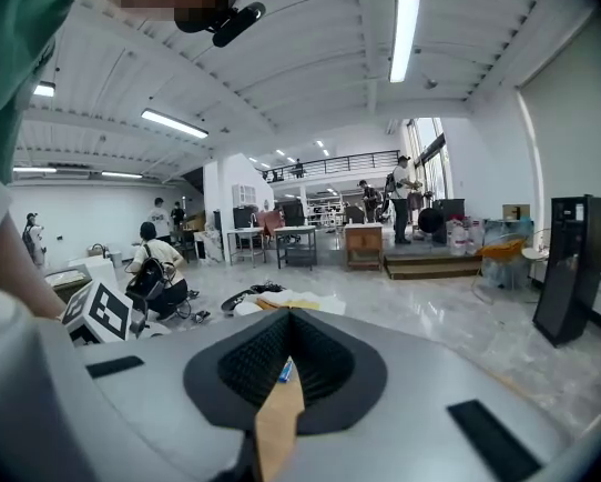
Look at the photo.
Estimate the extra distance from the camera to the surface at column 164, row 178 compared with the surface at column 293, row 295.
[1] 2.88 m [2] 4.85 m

1

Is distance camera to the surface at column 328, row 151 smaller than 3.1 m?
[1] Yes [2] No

2

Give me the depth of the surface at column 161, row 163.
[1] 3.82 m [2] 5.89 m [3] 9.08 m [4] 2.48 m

1

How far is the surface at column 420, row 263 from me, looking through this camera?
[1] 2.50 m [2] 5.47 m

1

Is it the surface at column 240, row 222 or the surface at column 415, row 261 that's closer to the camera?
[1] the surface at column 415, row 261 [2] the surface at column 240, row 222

1

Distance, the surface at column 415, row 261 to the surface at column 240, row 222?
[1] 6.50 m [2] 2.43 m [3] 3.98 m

3

